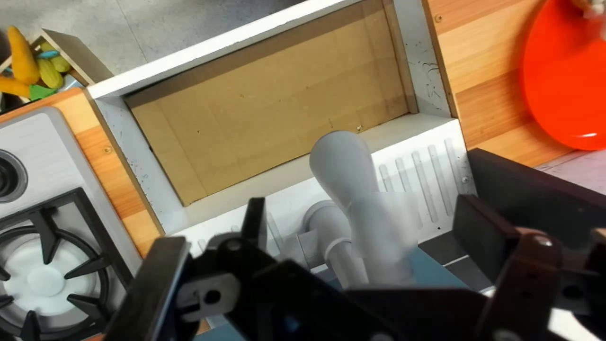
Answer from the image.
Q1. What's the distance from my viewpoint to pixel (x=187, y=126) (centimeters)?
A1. About 41.9 cm

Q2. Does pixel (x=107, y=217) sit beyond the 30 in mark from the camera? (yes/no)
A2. No

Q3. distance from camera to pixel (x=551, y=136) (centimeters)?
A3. About 34.6 cm

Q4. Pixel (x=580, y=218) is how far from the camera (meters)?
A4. About 0.235 m

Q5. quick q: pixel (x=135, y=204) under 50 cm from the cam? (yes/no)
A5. Yes

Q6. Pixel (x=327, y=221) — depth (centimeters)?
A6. About 32.5 cm

